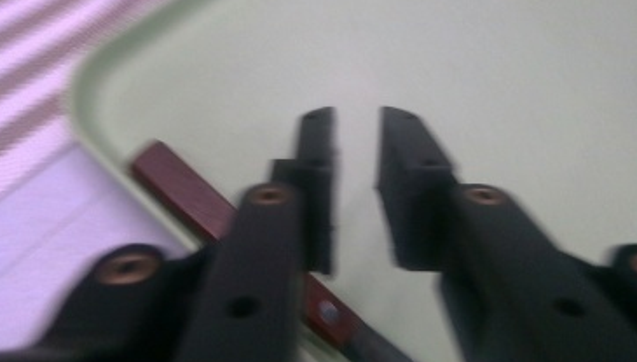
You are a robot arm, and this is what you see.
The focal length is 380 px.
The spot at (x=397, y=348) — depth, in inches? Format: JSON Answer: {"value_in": 5.1}
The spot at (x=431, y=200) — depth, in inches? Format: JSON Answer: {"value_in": 3.2}
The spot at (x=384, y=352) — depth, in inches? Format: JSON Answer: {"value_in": 5.0}
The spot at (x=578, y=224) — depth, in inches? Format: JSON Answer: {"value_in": 6.0}
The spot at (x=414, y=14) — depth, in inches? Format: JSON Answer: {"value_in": 7.3}
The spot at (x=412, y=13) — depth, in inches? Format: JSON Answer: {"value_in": 7.4}
